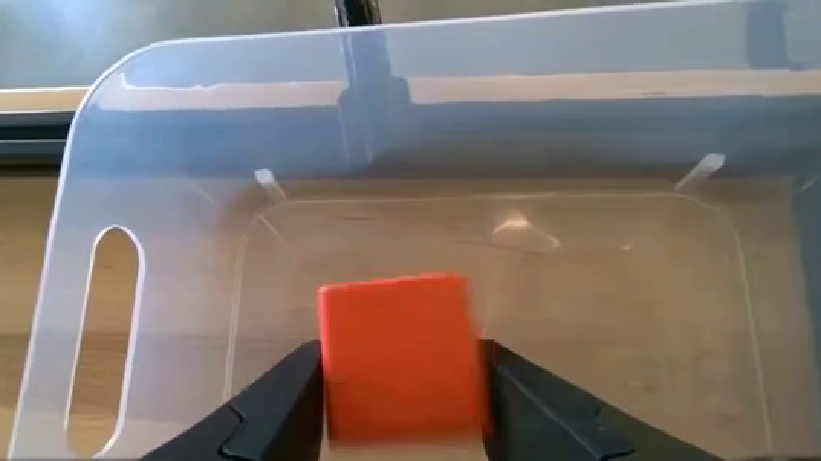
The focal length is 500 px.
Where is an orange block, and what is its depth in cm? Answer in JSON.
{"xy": [399, 335], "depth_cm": 9.5}
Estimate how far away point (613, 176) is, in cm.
17.4
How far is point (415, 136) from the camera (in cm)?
17.1
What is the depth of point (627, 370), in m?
0.163
